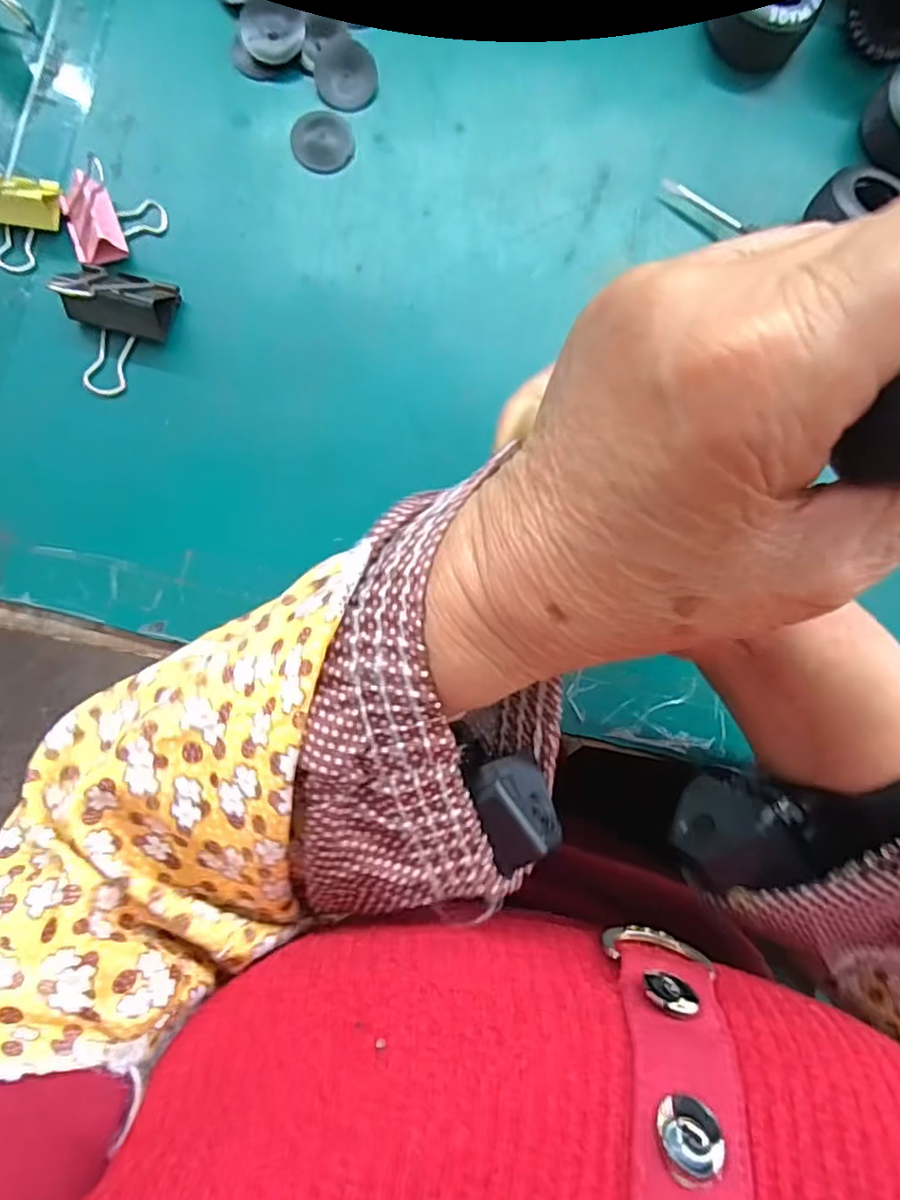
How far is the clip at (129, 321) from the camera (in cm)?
25.3
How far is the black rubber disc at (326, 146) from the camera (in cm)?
27.9
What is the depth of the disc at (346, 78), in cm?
28.1
